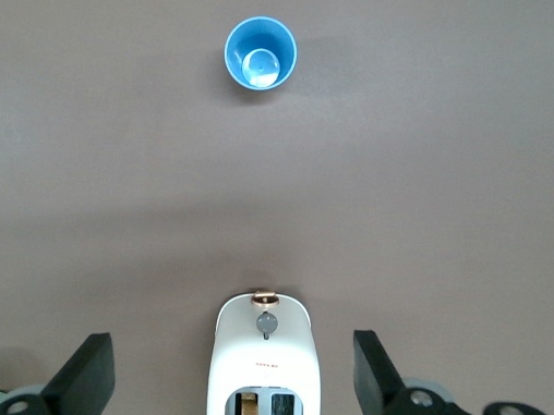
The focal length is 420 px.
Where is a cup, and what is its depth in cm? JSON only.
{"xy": [260, 48], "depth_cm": 58.4}
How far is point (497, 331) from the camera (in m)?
0.634
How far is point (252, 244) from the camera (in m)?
0.621
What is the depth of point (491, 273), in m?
0.623
